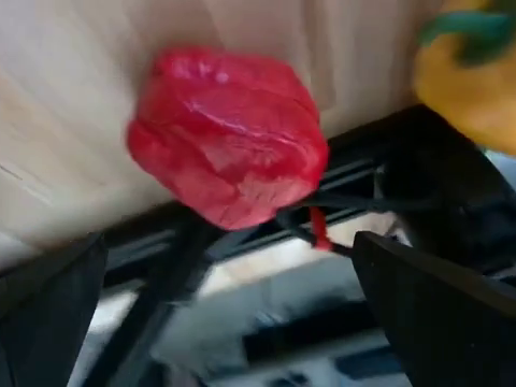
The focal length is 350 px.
Which way is the yellow pepper located at (483, 63) from the gripper, left or right? -> Right.
how far is the hand from the red pepper located at (227, 141) at the finger tips
Round it. Spell it out. -> Five centimetres.
What is the depth gap between the gripper fingertips and the yellow pepper located at (483, 63), along the approach direction only? Round it. Spell it out. -> Six centimetres.
Would the jaws have to travel up or down in the wrist-cam image to be aimed directly at the yellow pepper located at (483, 63)? -> Up.
